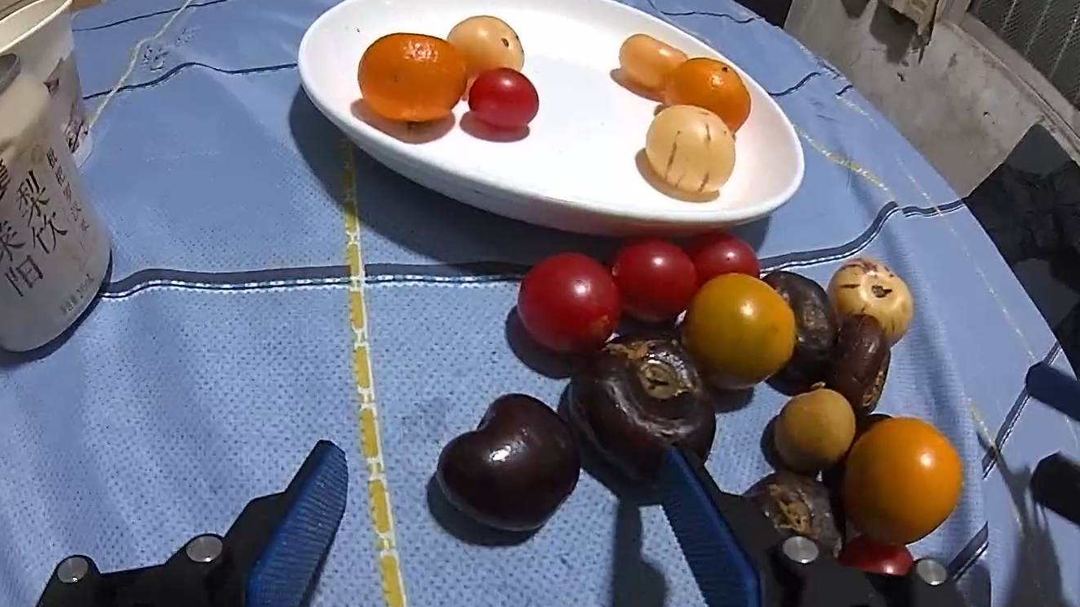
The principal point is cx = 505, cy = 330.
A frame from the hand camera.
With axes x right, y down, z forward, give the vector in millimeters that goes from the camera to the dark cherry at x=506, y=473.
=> [1, 33, 105]
